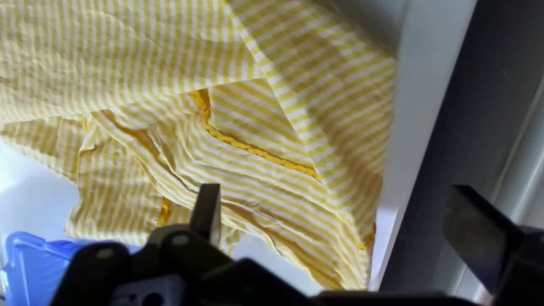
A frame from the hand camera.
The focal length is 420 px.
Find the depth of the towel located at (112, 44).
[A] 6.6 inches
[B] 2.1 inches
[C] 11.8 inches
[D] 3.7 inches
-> [C] 11.8 inches
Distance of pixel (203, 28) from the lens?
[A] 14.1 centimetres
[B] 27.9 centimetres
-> [B] 27.9 centimetres
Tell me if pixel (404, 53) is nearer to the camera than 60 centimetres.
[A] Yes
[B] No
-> [A] Yes
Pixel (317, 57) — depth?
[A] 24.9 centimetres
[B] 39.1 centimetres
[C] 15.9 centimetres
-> [A] 24.9 centimetres
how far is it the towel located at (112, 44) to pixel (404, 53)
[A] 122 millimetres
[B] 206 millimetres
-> [B] 206 millimetres
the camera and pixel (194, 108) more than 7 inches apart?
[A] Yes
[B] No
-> [A] Yes
